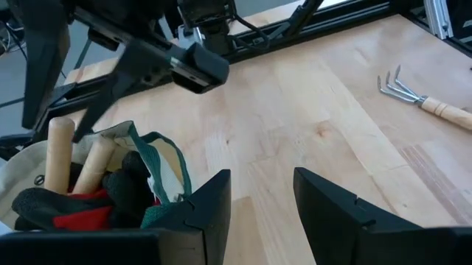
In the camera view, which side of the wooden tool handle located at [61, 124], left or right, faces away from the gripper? Left.
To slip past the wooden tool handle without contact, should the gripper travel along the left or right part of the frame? Right.
